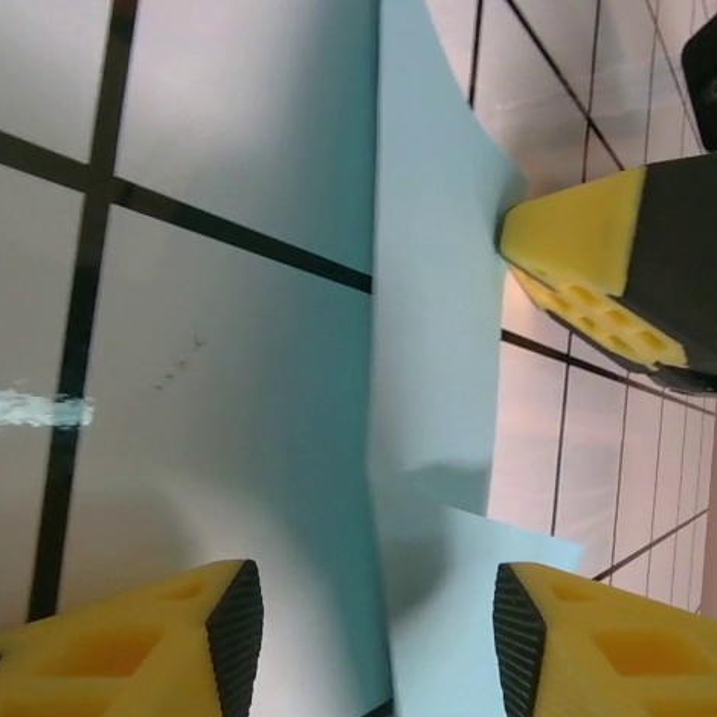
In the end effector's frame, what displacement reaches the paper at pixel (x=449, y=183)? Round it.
Right: 1 in / up: 2 in / forward: 4 in.
